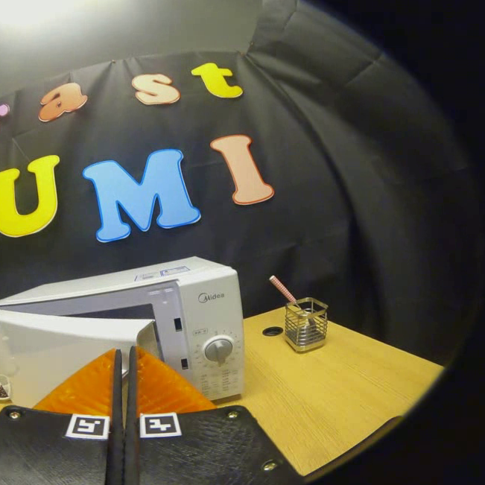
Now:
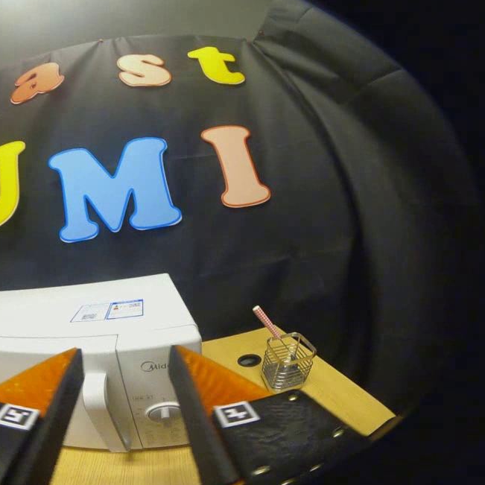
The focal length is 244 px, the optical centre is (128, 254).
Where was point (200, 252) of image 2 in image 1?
[220, 244]
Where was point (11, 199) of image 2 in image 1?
[50, 206]
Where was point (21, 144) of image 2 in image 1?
[56, 158]
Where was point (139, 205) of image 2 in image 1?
[164, 208]
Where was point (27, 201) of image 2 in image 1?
[63, 208]
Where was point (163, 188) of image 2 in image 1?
[183, 191]
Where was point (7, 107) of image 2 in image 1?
[36, 125]
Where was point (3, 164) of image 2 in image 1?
[40, 175]
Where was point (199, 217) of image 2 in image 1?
[215, 215]
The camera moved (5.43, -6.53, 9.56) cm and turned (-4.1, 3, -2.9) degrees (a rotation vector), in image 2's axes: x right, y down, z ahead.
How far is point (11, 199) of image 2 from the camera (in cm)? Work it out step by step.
Same point in image 1: (50, 206)
Lens distortion: too large to triangulate
Depth ≈ 66.5 cm
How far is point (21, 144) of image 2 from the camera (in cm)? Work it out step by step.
Same point in image 1: (56, 158)
Lens distortion: too large to triangulate
Depth ≈ 65.2 cm
